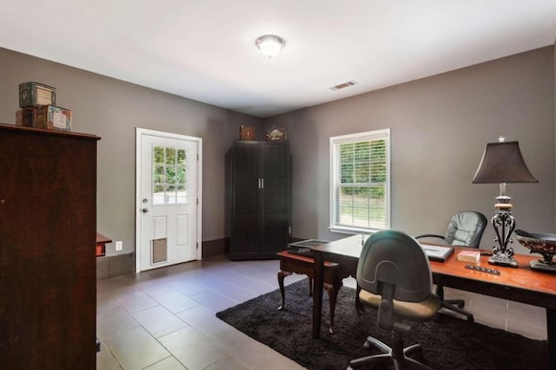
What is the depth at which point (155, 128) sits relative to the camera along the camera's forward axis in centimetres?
414

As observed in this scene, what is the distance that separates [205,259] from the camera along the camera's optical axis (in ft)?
15.3

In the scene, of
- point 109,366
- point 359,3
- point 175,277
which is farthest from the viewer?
point 175,277

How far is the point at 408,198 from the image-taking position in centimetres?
374

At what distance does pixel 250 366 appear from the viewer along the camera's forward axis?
1836 mm

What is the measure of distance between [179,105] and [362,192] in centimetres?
326

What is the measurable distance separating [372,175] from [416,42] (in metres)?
1.91

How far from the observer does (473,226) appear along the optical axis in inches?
106

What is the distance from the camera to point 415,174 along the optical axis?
12.1 feet

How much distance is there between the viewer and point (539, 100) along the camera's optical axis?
9.21 ft

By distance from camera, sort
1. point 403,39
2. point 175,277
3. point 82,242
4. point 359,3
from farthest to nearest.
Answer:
point 175,277 → point 403,39 → point 359,3 → point 82,242

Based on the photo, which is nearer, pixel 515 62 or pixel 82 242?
pixel 82 242

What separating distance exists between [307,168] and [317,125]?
785 mm

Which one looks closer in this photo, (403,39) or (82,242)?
(82,242)

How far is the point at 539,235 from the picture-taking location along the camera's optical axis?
165 centimetres

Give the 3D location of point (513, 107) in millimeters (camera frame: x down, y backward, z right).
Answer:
(-861, -2954, 2624)

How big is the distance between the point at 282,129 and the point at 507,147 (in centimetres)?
369

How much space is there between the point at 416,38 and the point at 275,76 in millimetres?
1703

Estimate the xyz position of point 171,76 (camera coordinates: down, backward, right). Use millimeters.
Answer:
(-1444, -3656, -1403)

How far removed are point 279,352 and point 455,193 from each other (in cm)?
283

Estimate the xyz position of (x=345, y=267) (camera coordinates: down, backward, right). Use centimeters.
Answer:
(71, -230, 59)

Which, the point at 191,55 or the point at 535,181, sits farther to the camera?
the point at 191,55

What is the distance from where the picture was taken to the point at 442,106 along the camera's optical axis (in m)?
3.44
